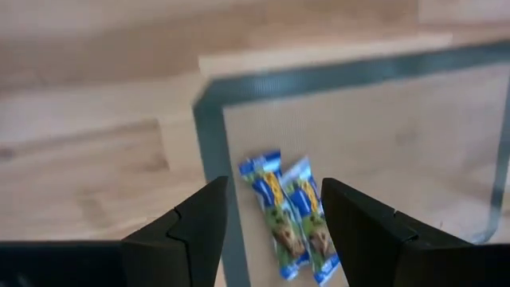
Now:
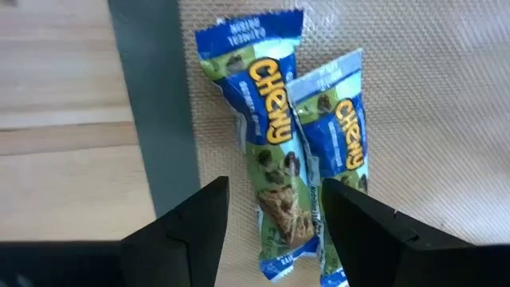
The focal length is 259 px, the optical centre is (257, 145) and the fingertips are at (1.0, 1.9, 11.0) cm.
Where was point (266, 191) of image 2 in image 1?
[276, 228]
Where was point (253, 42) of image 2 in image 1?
[263, 166]
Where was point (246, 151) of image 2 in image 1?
[265, 211]
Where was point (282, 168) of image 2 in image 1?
[282, 215]
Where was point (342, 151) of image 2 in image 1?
[308, 203]
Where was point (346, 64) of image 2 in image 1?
[301, 164]
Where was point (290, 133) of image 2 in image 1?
[283, 199]
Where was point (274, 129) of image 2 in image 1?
[276, 199]
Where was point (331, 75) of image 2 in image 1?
[296, 171]
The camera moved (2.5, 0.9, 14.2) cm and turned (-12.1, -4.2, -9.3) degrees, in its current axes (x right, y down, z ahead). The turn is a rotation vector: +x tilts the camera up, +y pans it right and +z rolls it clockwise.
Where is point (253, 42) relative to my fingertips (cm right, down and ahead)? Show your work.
Same point in image 1: (263, 166)
Lens distortion: small
With the camera's turn undone = (263, 166) rotated by (12.1, 4.2, 9.3) degrees = (283, 114)
Shift in y = 114 − 42 = 72 px
Pixels from centre = 114 − 145 = -31 px
Depth = (focal length × move down − pixels from centre × move ahead) ÷ shift = (259 × 0.9 − (-31) × 14.2) ÷ 72 = (233.1 − (-440.2)) ÷ 72 = 673.3 ÷ 72 = 9.4 cm
Right of the camera = (x − centre x) × depth ÷ focal length = (253 − 257) × 9.4 ÷ 259 = -0.1 cm
Down from the camera = (y − centre y) × depth ÷ focal length = (42 − 145) × 9.4 ÷ 259 = -3.7 cm
From the fingertips = (right, down, depth) − fingertips = (-0.1, -3.7, 9.4) − (1.0, 1.9, 11.0) = (-1.1, -5.6, -1.6) cm
If I closed now, would that point be between the fingertips? no
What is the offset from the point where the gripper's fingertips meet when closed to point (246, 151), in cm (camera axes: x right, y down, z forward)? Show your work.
Same point in image 1: (265, 211)
Lens distortion: small
With the camera's turn undone = (265, 211) rotated by (12.1, 4.2, 9.3) degrees = (277, 157)
Shift in x = 277 − 246 = 31 px
Pixels from centre = 277 − 257 = 20 px
Depth = (focal length × move right − pixels from centre × move ahead) ÷ shift = (259 × 2.5 − 20 × 14.2) ÷ 31 = (647.5 − 284) ÷ 31 = 363.5 ÷ 31 = 11.7 cm
Right of the camera = (x − centre x) × depth ÷ focal length = (246 − 257) × 11.7 ÷ 259 = -0.5 cm
Down from the camera = (y − centre y) × depth ÷ focal length = (151 − 145) × 11.7 ÷ 259 = 0.3 cm
From the fingertips = (right, down, depth) − fingertips = (-0.5, 0.3, 11.7) − (1.0, 1.9, 11.0) = (-1.5, -1.6, 0.7) cm
If I closed now, would that point be between the fingertips? maybe
